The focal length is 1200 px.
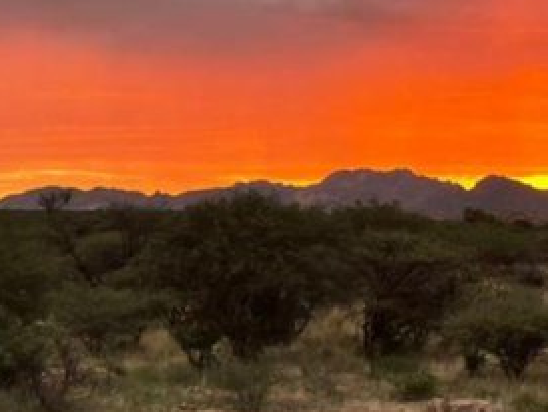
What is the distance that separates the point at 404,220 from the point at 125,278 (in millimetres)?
11613

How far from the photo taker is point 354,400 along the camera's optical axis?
23.7 m

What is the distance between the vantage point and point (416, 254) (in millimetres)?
32364

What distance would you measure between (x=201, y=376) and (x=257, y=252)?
5.34 meters

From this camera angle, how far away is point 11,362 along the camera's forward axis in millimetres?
23870

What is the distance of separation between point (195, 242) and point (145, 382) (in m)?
5.94

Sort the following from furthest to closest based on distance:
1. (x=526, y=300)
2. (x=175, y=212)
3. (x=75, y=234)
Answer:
(x=75, y=234)
(x=175, y=212)
(x=526, y=300)

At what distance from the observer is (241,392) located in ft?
75.3

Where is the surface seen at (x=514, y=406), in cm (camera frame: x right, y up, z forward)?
(443, -367, 2204)

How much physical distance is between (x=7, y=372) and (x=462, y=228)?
33598 millimetres

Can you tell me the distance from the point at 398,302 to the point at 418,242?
202 cm

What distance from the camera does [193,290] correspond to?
101 ft

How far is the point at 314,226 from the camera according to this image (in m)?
32.8

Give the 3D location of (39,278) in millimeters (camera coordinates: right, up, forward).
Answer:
(-5241, -1585, 27663)

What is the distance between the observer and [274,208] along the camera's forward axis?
1315 inches

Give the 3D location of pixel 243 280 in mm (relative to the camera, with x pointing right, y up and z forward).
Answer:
(-732, -1859, 30804)

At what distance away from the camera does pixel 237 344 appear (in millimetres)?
30855

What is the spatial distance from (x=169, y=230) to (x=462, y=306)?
8050 millimetres

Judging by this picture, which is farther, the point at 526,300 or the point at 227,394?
the point at 526,300

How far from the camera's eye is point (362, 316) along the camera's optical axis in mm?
36929

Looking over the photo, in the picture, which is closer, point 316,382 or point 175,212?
point 316,382

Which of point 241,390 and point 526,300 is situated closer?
point 241,390

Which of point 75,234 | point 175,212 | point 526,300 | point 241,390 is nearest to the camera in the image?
point 241,390
